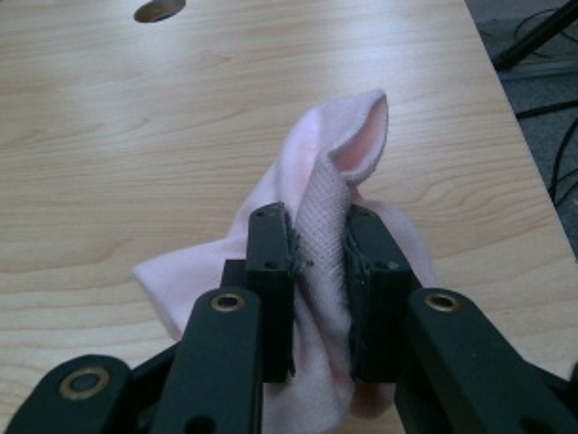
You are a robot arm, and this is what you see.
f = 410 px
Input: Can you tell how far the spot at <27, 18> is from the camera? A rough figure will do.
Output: Approximately 42cm.
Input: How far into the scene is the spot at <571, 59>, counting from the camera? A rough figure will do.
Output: Approximately 125cm.
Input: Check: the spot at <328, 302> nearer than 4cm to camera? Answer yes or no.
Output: No.
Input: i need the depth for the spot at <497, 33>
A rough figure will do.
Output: Approximately 142cm.
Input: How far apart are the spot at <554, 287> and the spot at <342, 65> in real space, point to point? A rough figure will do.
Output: Approximately 18cm.
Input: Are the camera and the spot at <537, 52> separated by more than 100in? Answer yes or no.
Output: No.
